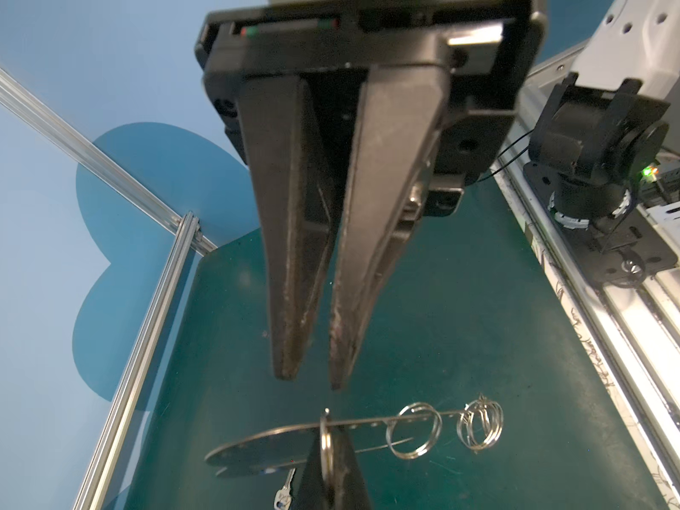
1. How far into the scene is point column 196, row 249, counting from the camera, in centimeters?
76.3 centimeters from the camera.
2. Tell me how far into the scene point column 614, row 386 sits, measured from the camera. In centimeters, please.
Maybe 27.2 centimeters.
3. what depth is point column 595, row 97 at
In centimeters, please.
27.9 centimeters, roughly.
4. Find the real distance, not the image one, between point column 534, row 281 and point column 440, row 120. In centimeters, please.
Approximately 35.0 centimeters.
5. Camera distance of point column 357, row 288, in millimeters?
76 millimeters from the camera.
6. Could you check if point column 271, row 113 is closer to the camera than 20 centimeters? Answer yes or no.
yes
